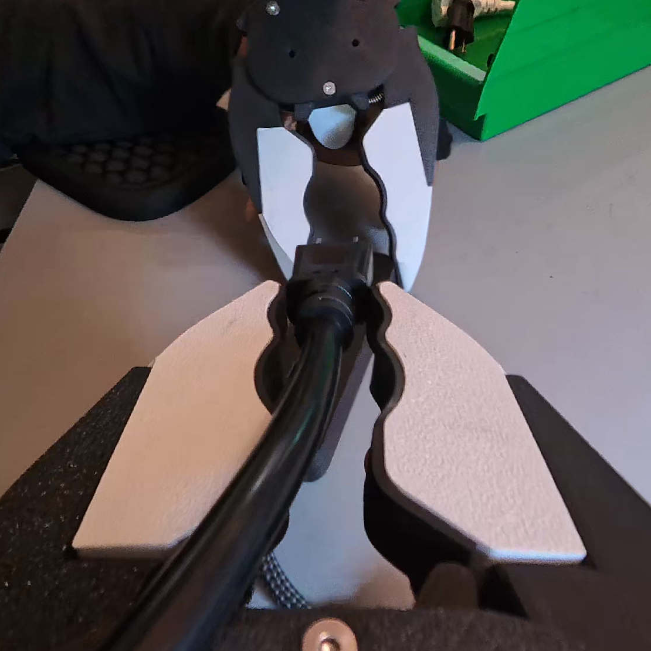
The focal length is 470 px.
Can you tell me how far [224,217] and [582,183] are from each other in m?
0.24

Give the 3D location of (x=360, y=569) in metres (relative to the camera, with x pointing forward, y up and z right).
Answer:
(0.185, -0.094, 0.014)

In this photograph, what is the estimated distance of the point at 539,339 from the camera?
0.782ft

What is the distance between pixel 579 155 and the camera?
323 mm

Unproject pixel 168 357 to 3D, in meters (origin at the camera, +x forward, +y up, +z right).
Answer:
(0.098, -0.006, -0.032)

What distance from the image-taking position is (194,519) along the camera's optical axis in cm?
6.8

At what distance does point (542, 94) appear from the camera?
33.2 cm

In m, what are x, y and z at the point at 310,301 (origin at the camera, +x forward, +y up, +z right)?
(0.119, 0.006, -0.004)

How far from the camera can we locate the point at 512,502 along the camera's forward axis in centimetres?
6.9

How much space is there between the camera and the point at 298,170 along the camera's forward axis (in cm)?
23.1

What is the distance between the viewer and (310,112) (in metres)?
0.23

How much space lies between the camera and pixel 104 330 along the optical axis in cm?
26.6

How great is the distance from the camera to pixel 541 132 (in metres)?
0.34
